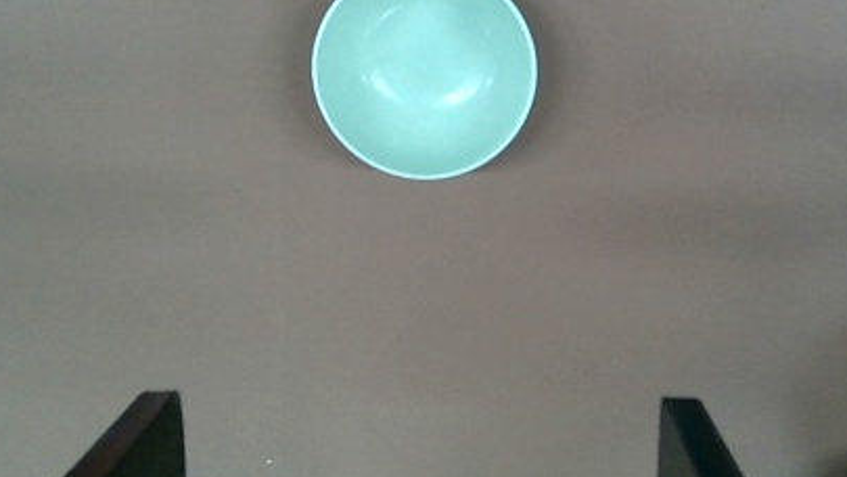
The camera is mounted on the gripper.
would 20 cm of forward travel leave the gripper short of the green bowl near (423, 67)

Yes.

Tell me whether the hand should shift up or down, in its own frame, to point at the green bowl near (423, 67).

Up.

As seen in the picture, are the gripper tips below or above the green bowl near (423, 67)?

Below.

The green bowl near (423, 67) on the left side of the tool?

Yes.

